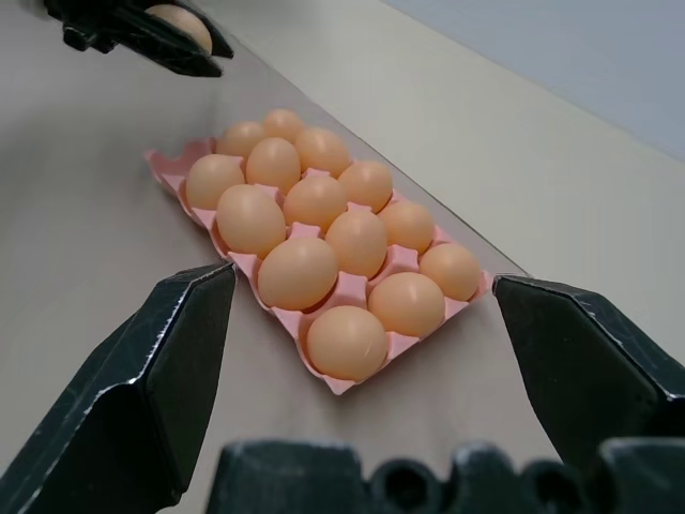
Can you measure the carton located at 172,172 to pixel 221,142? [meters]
0.043 m
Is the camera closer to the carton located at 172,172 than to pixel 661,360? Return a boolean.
False
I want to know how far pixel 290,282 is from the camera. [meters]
0.227 m
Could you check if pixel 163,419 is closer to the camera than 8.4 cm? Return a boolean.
True
